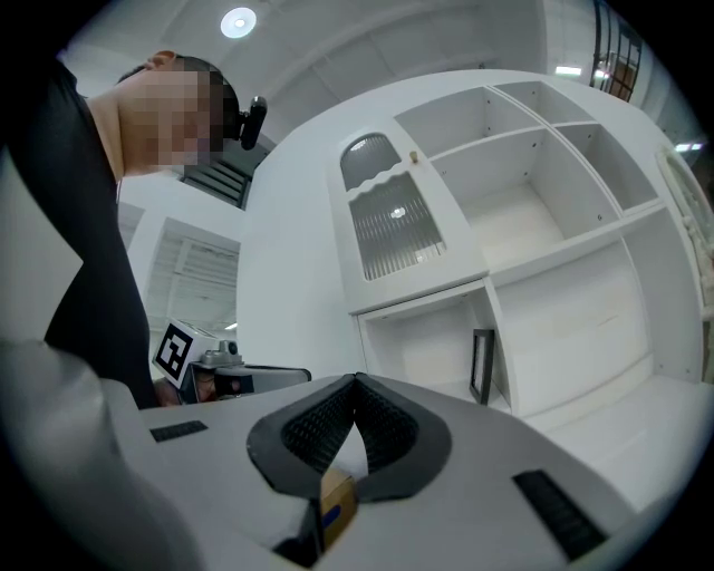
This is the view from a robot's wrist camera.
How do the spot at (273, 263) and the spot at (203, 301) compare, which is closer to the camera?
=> spot at (273, 263)
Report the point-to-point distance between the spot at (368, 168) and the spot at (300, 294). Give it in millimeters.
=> 649
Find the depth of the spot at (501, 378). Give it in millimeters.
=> 252
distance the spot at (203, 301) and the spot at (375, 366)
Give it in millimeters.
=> 3913
